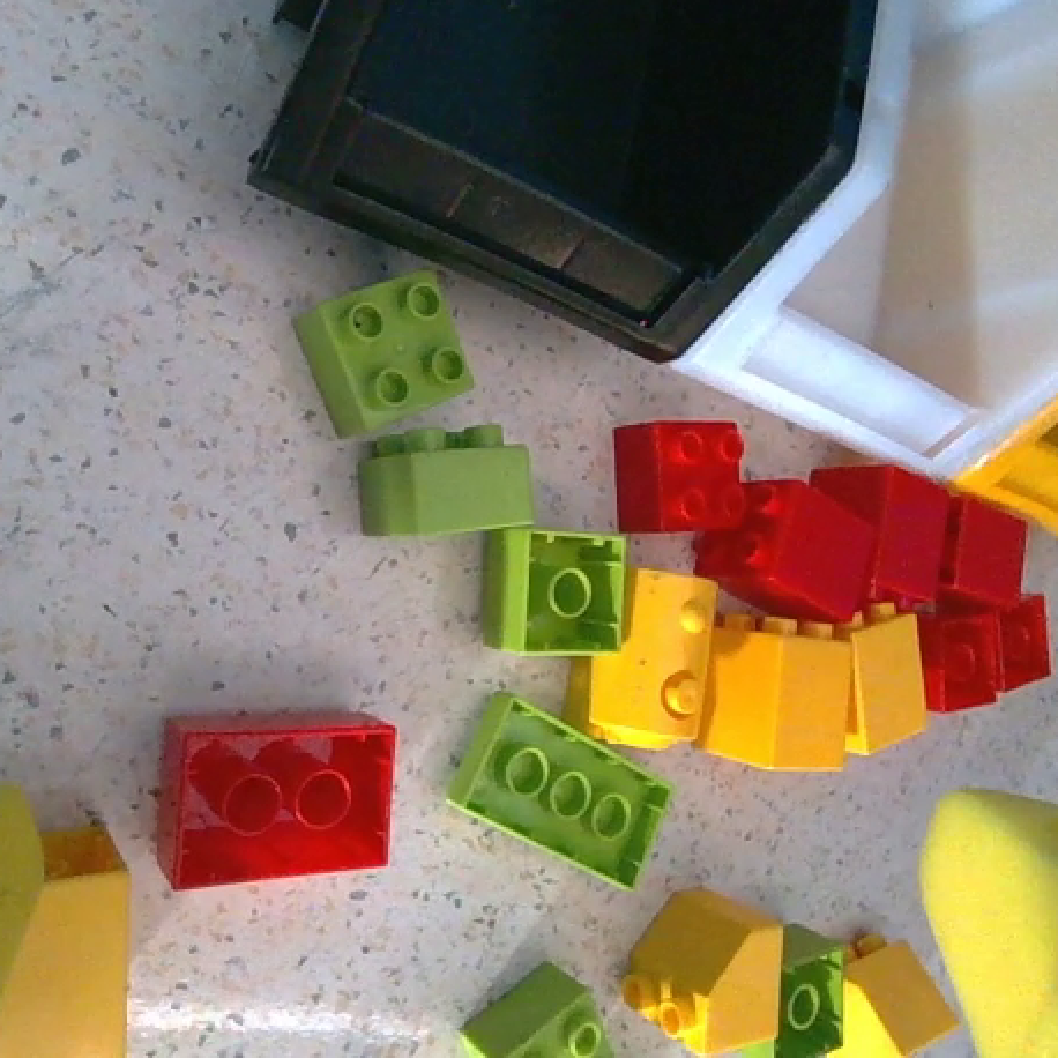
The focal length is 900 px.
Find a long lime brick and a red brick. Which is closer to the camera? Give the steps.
Long lime brick: at (560, 788), depth ≈ 24.5 cm
Red brick: at (278, 800), depth ≈ 19.4 cm
Depths: 19.4 < 24.5
Answer: red brick
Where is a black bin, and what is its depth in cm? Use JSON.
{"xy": [604, 114], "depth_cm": 26.3}
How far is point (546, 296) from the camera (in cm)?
22.0
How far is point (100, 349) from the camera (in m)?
0.199
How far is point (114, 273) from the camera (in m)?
0.201
